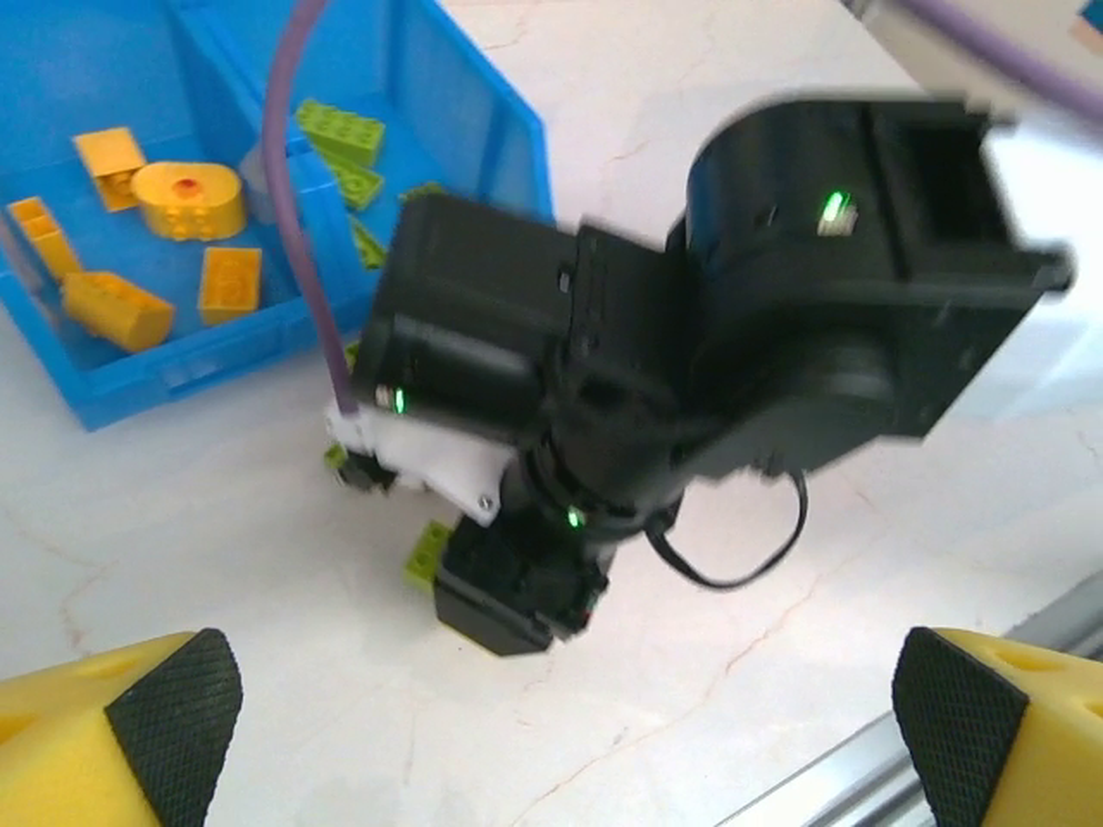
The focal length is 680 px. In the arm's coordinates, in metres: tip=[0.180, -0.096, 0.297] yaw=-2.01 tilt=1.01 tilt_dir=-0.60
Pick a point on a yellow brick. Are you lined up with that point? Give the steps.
Yellow brick: at (231, 271)
Where the gripper would land if it went straight down: (426, 773)
Offset right in the image ≈ -0.148 m
Offset up in the image ≈ 0.278 m
Image right, in the arm's axes = (cos(yaw), sin(yaw)) = (cos(-2.01), sin(-2.01)) = (-0.425, -0.905)
Image up, in the arm's axes = (-sin(yaw), cos(yaw)) = (0.905, -0.425)
Move = offset right · image right + offset up · image up = -0.148 · (-0.425, -0.905) + 0.278 · (0.905, -0.425) = (0.314, 0.016) m
New position = tip + move = (0.180, -0.096) + (0.314, 0.016) = (0.494, -0.080) m
Length of the move = √(0.314² + 0.016²) = 0.314 m
Lined up (within 0.02 m)? 0.314 ≥ 0.02, so no
